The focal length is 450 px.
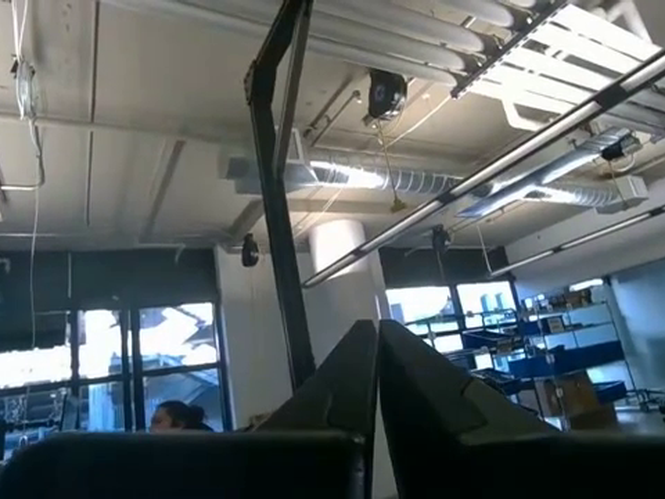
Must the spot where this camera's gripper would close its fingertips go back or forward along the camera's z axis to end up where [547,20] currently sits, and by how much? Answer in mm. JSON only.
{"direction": "forward", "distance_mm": 1928}

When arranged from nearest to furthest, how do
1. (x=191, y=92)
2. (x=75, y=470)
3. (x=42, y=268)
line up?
(x=75, y=470) < (x=191, y=92) < (x=42, y=268)

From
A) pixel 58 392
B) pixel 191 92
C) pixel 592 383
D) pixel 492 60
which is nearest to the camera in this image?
pixel 492 60

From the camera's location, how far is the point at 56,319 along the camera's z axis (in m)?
4.078

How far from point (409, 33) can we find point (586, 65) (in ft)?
3.845

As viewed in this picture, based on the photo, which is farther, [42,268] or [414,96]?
[42,268]

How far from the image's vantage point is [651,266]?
15.067ft

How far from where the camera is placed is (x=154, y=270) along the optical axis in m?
4.653

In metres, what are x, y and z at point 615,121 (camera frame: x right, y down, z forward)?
(1.949, -0.881, 3.031)

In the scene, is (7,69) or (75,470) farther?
(7,69)

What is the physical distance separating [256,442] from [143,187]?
402.7cm

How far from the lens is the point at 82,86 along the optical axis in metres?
2.697

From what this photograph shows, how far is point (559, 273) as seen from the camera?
17.263 ft

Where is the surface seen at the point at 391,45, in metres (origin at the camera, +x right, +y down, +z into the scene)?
(0.283, -0.979, 2.148)

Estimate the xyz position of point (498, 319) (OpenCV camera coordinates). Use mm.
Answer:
(1973, 833, 5293)

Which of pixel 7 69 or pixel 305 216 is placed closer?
pixel 7 69

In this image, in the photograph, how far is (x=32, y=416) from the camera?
367.8 centimetres

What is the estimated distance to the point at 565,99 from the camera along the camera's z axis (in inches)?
107.19

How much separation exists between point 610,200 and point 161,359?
15.541 feet

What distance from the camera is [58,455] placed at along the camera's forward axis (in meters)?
0.035

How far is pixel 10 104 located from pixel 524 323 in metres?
5.204

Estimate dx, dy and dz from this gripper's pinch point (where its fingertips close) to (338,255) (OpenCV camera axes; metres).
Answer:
(0.053, 0.043, 4.438)

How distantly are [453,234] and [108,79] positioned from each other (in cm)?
408.5

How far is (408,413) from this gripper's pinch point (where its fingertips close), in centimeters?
3.4

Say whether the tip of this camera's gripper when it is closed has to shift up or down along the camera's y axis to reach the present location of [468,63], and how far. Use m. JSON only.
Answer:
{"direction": "up", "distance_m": 1.005}

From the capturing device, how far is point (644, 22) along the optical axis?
2.524 metres

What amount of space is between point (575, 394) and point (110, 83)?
5.143m
